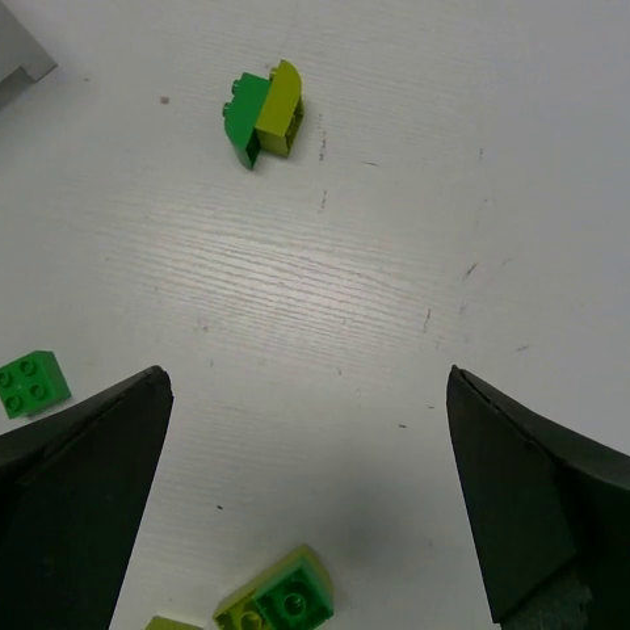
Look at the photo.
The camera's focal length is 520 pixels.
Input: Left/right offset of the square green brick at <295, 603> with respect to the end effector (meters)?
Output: 0.012 meters left, roughly.
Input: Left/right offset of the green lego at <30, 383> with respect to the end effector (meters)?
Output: 0.175 meters left, roughly.
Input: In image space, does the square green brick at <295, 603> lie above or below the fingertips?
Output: In the camera image, the square green brick at <295, 603> is below the fingertips.
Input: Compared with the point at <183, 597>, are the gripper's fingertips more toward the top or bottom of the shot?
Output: The gripper's fingertips are nearer the top of the shot than the point at <183, 597>.
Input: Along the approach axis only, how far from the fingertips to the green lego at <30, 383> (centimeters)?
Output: I'd say 8.3 centimeters.
